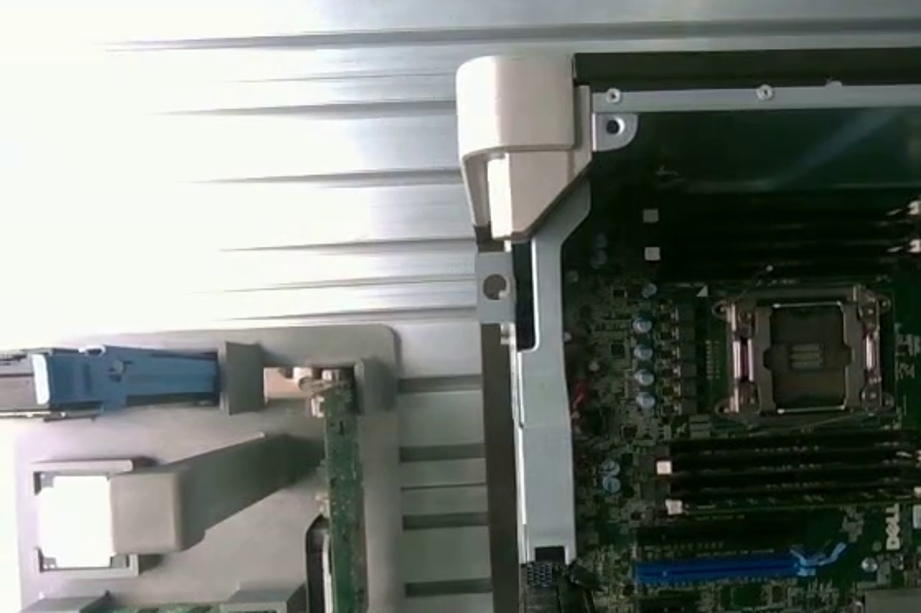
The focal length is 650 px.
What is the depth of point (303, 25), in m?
0.368
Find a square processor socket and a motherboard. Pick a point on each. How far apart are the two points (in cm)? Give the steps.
Square processor socket: pixel (803, 345), depth ≈ 36.1 cm
Motherboard: pixel (808, 391), depth ≈ 36.1 cm
Gap across the image ≈ 2.6 cm
Depth gap = 36.1 − 36.1 = 0.0 cm
Straight-line distance = √(gap across the image² + depth gap²) = √(2.6² + 0.0²) = 2.6 cm
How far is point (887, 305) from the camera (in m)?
0.364
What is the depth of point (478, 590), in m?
0.380
